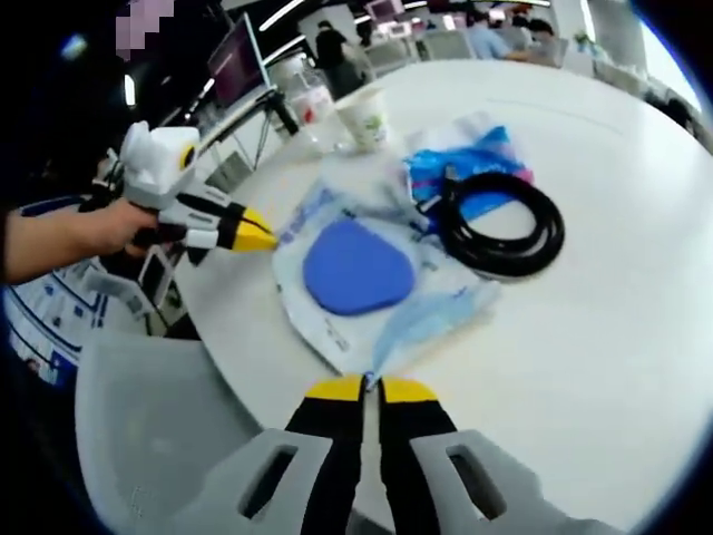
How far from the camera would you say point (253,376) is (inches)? 7.0 inches
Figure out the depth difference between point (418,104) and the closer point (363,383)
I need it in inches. 11.0 inches
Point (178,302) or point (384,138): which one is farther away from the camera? point (178,302)
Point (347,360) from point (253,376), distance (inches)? 3.8 inches
